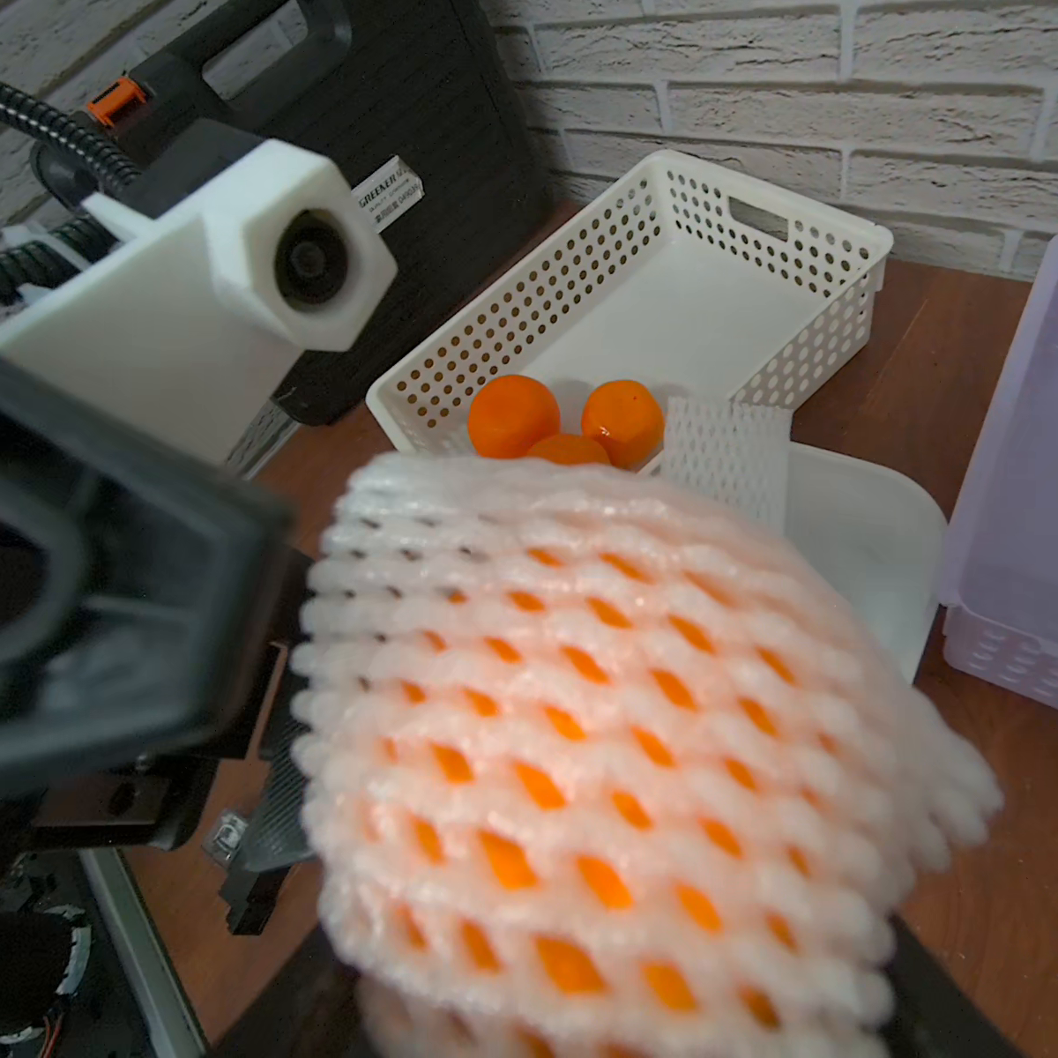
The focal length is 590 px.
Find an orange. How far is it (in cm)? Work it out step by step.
Pixel: (513, 409)
Edge pixels: (472, 443), (549, 389)
Size in the image = sqrt((549 - 472)**2 + (443 - 389)**2) = 94 px
Physical size ~ 7.1 cm
Depth = focal length * physical size / size in the image = 590 * 7.1 / 94 = 44.6 cm
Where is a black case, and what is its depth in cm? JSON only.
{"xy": [390, 82], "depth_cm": 51.0}
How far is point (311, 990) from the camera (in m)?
0.062
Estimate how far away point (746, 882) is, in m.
0.064
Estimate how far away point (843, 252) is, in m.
0.420
